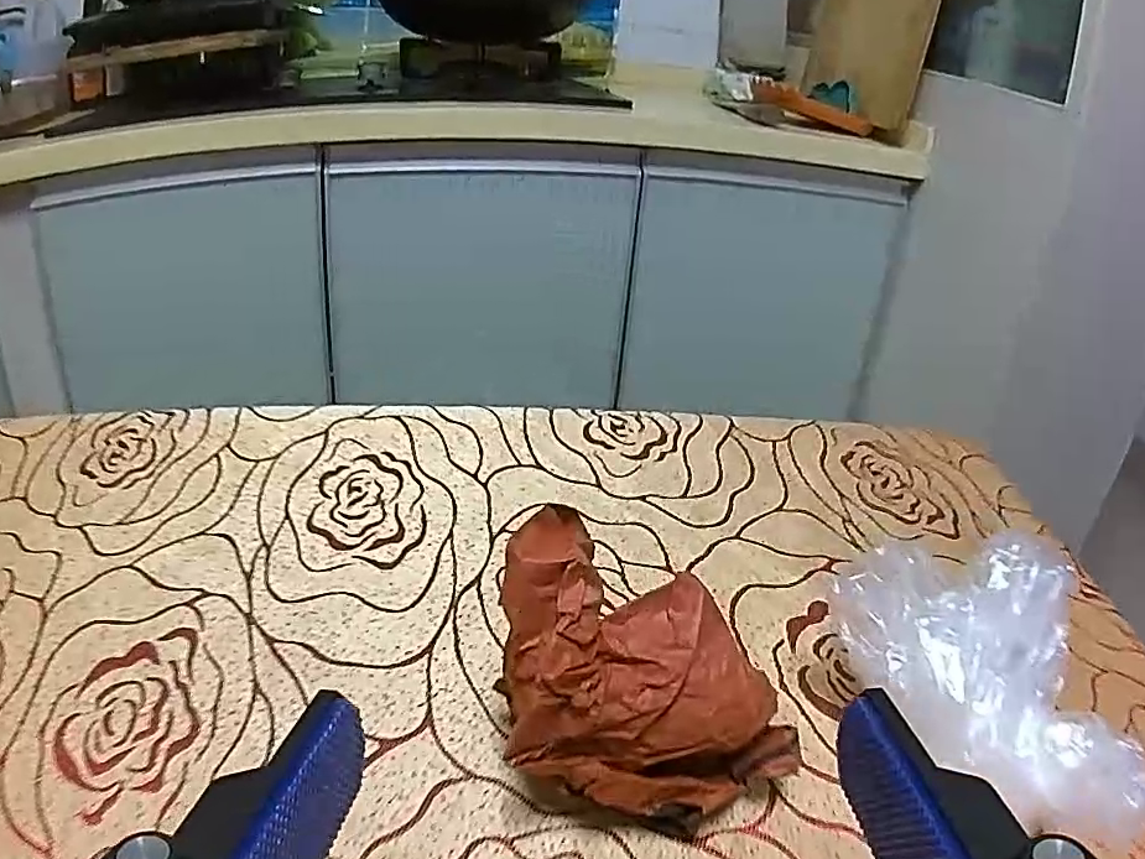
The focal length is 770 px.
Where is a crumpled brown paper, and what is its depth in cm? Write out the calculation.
Location: (639, 683)
Opposite edges: (507, 747), (717, 605)
Size in pixels = √((717 - 507)² + (747 - 605)²) = 254 px
True size ≈ 6.4 cm
Distance = focal length × true size / size in pixels = 770 × 6.4 / 254 = 19.4 cm
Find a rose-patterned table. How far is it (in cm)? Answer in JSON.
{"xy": [99, 579], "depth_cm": 26.3}
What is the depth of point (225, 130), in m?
0.675
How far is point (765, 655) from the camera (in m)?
0.271
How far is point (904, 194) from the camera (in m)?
0.902
